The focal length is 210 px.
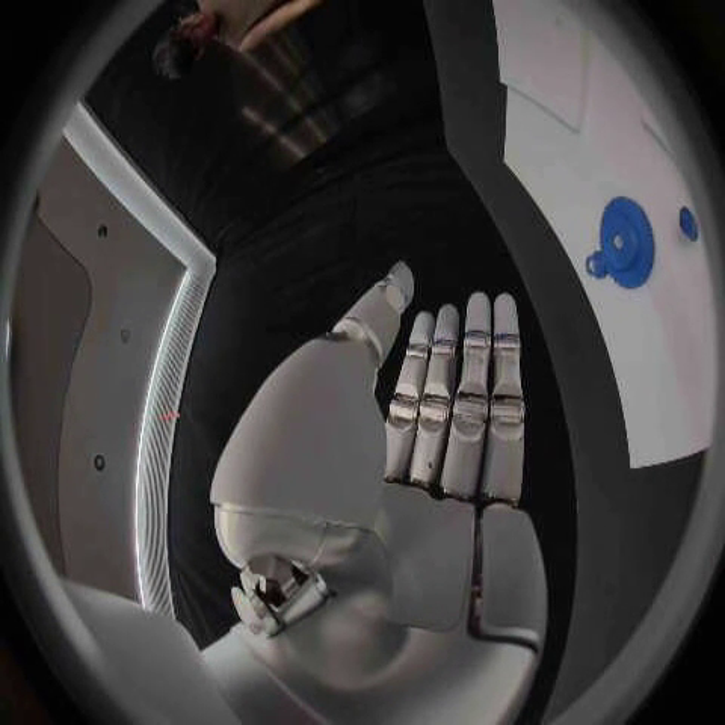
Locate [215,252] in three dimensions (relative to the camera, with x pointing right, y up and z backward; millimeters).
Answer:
(-1243, 723, -1307)

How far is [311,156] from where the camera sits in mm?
887

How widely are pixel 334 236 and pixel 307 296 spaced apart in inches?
10.39

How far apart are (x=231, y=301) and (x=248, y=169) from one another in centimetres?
64.8

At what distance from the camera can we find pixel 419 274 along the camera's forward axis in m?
0.630

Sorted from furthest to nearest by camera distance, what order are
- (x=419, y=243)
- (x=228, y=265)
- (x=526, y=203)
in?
1. (x=228, y=265)
2. (x=419, y=243)
3. (x=526, y=203)

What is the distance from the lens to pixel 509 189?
261 mm

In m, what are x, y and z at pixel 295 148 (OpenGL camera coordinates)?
(-0.391, 0.934, -0.837)

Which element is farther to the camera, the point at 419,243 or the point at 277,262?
the point at 277,262

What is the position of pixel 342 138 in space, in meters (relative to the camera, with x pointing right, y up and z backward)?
(-0.131, 0.946, -0.820)

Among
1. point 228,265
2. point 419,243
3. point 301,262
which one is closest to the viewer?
point 419,243

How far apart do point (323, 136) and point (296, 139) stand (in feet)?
0.483

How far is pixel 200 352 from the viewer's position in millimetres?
1034

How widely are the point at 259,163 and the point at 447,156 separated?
102.3cm

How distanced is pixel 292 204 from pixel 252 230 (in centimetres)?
36.4

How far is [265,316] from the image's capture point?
2.822 ft

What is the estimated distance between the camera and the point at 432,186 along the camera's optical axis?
72.4 cm

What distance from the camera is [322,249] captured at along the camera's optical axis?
849 millimetres

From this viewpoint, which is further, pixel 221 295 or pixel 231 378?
pixel 221 295

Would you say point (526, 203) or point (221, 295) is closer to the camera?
point (526, 203)

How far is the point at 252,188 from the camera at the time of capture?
97.6 centimetres

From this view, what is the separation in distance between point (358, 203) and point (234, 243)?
108.1 centimetres

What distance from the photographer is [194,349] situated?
1087 mm
